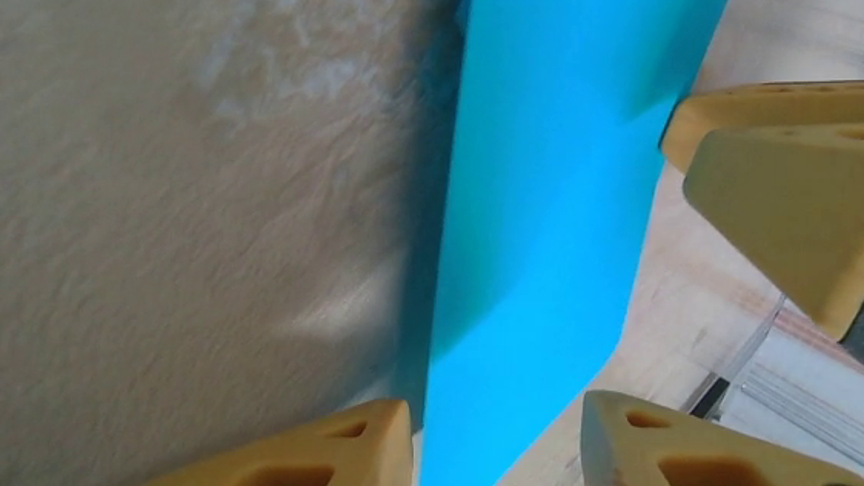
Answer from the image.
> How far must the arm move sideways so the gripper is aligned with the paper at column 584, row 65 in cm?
right 1.6 cm
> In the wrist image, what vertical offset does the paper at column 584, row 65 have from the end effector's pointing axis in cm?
up 4.7 cm
